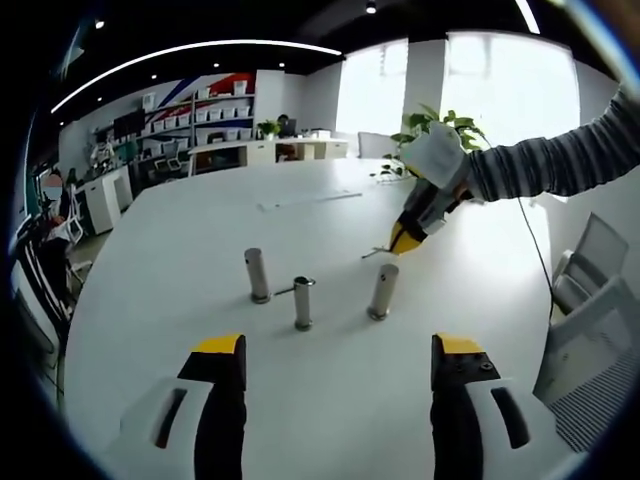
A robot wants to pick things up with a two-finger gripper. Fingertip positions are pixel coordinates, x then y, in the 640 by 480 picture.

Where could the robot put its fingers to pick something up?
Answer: [[365, 286], [402, 296]]

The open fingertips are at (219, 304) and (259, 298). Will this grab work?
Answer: No

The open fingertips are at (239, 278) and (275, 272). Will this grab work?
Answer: Yes

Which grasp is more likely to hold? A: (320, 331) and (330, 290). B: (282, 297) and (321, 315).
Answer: B

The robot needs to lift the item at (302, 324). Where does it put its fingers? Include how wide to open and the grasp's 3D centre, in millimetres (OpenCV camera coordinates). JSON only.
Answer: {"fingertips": [[294, 313], [310, 296]], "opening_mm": 28, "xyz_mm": [-29, 58, 197]}

